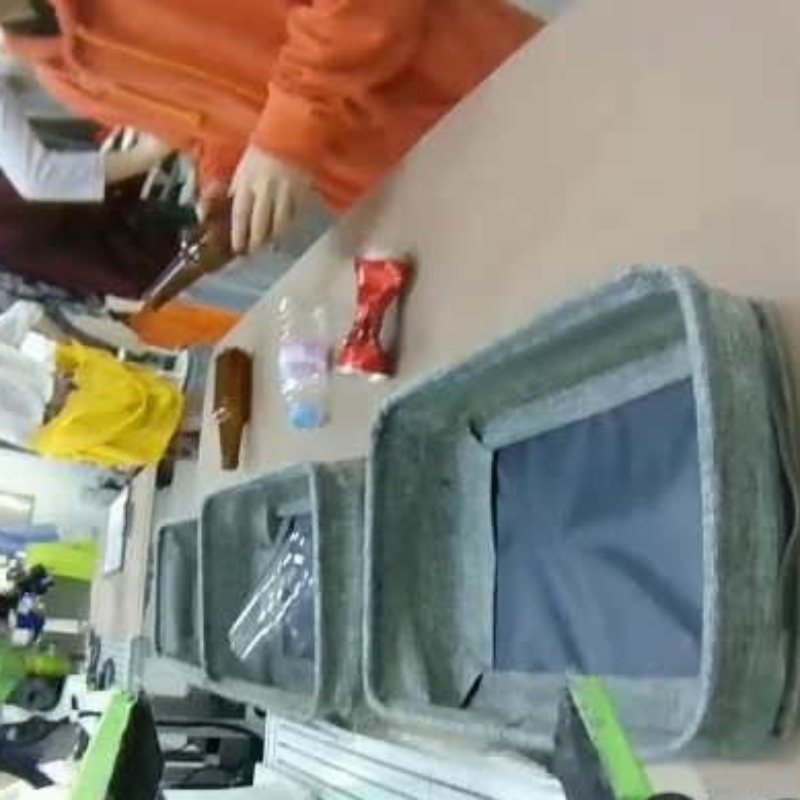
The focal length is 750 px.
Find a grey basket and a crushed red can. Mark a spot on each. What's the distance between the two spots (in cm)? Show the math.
Grey basket: pixel (652, 330), depth ≈ 37.5 cm
Crushed red can: pixel (383, 272), depth ≈ 67.9 cm
Gap in the image plane ≈ 18.0 cm
Depth gap = 67.9 − 37.5 = 30.4 cm
Straight-line distance = √(gap in the image plane² + depth gap²) = √(18.0² + 30.4²) = 35.3 cm
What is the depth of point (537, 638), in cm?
46.7
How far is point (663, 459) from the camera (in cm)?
38.6
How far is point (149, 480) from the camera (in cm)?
281.0
